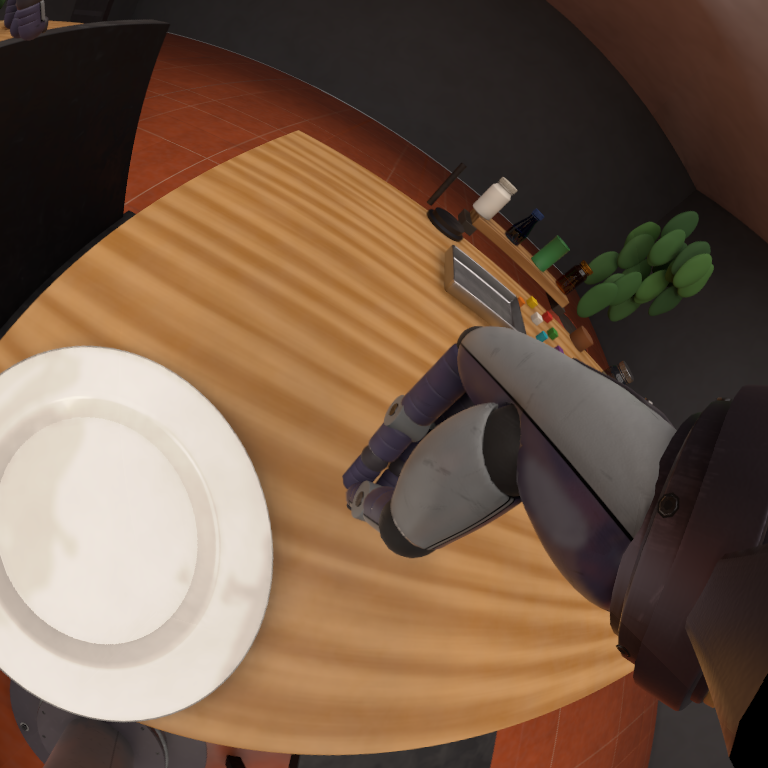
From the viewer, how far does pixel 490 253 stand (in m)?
3.347

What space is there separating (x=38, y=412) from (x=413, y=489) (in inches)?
10.03

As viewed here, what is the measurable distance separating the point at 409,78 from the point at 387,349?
18.365ft

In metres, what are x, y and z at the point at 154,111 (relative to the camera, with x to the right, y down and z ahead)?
(-1.672, -1.985, 1.473)

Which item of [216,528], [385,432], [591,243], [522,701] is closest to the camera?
[385,432]

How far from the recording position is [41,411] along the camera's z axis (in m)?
0.148

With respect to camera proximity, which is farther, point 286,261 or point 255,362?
point 286,261

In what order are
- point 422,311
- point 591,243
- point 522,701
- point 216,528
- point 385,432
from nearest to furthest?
point 385,432 < point 216,528 < point 522,701 < point 422,311 < point 591,243

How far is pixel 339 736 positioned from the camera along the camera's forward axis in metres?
0.157

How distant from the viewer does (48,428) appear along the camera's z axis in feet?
0.500

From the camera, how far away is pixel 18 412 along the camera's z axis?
0.436 ft

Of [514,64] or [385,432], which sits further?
[514,64]

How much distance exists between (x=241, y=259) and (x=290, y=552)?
30.3cm

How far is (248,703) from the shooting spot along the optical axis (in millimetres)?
145

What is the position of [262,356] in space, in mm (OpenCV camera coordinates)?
(-113, -25, 299)

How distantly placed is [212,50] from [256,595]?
6.439 m

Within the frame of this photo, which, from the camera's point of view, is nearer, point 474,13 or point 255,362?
point 255,362

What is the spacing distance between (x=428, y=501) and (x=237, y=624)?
17.7 centimetres

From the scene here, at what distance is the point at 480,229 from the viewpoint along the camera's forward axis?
80.9cm

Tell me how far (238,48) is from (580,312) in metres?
6.382

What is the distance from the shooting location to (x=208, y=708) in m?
0.128

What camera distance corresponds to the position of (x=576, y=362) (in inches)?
3.29

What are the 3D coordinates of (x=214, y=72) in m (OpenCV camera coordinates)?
(-1.962, -3.606, 2.357)
